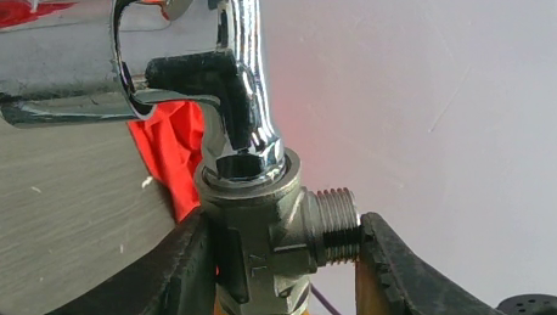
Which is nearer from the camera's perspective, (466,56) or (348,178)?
(466,56)

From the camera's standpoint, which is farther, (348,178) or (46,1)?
(348,178)

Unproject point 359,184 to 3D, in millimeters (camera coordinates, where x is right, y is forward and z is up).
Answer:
(128, 830, -42)

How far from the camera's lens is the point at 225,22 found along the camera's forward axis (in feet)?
0.341

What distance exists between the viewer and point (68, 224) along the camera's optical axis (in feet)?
1.481

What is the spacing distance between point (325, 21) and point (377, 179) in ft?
0.843

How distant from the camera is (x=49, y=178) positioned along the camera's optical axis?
435mm

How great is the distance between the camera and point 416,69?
30.69 inches

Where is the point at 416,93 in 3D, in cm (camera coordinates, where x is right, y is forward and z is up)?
(20.8, 78.5, 9.7)

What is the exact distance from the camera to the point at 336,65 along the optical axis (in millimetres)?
809

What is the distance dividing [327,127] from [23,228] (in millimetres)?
516

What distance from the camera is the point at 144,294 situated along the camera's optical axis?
86mm

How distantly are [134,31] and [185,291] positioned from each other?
5.1 cm

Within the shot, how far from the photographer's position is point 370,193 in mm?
828

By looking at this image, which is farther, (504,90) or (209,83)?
(504,90)

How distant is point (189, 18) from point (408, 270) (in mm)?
64

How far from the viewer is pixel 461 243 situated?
0.805 meters

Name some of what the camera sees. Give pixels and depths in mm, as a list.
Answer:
- silver faucet (127, 67): 104 mm
